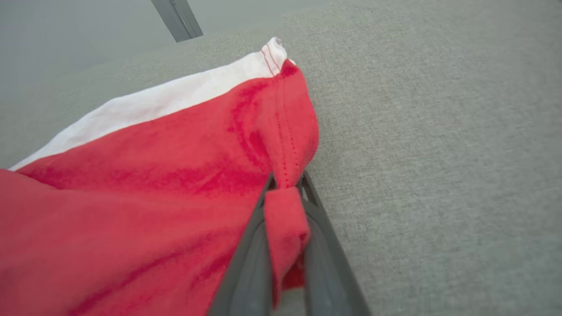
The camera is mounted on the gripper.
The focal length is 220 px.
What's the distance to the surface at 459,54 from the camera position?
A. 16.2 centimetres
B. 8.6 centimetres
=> A. 16.2 centimetres
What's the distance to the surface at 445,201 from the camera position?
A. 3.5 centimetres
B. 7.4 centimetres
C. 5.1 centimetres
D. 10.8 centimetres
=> D. 10.8 centimetres
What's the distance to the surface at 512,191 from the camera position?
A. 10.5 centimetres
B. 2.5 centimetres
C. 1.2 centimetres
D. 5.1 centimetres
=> A. 10.5 centimetres
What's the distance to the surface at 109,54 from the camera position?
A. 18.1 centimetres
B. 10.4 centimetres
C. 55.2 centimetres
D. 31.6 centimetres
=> C. 55.2 centimetres
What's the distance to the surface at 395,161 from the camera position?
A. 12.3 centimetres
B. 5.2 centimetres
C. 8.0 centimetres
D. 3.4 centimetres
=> A. 12.3 centimetres
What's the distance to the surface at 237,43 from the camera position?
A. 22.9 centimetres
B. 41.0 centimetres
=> A. 22.9 centimetres
